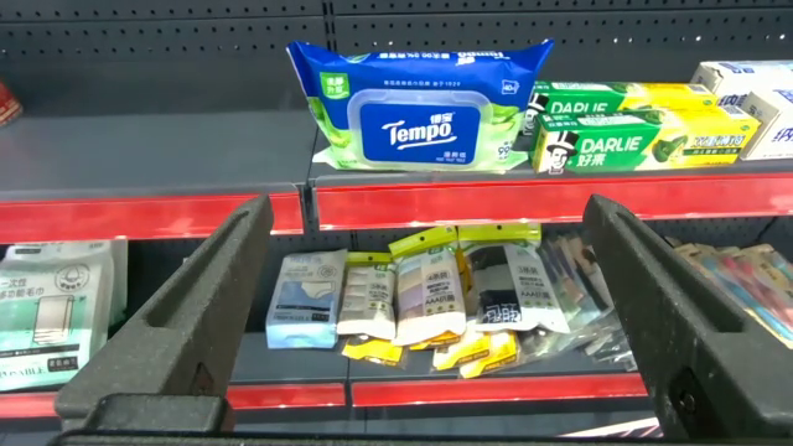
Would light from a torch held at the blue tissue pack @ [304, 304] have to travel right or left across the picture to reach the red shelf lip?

right

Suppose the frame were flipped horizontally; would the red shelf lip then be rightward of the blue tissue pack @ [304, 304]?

no

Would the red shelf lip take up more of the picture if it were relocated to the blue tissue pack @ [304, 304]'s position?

no

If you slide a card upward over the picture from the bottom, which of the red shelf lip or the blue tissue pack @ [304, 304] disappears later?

the red shelf lip

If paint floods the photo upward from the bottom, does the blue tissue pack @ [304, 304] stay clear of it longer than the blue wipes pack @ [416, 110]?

no

